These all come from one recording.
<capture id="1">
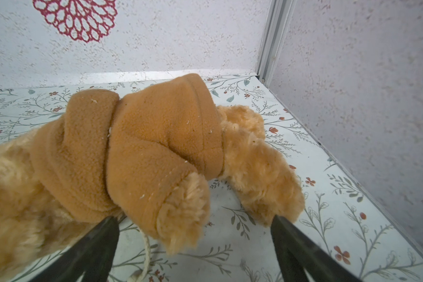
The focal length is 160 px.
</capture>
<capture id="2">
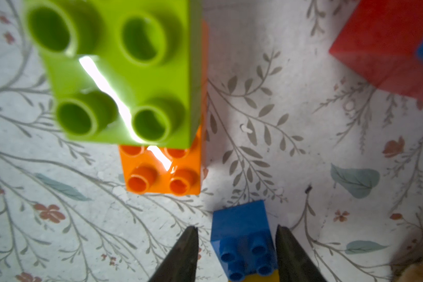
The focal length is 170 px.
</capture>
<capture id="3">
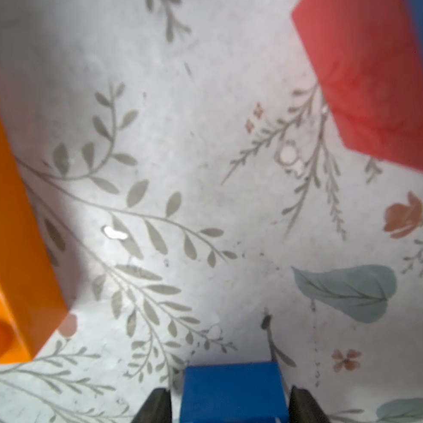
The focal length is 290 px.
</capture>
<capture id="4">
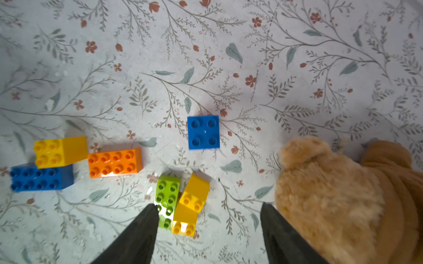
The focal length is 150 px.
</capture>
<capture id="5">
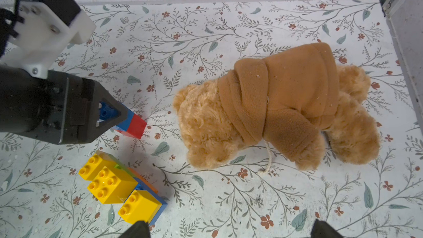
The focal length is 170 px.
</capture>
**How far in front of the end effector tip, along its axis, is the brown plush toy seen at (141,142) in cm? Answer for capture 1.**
About 3.8 cm.

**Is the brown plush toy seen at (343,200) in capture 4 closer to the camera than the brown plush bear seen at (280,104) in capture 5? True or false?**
True.

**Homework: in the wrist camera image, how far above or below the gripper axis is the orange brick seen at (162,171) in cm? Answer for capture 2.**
Up 4.6 cm.

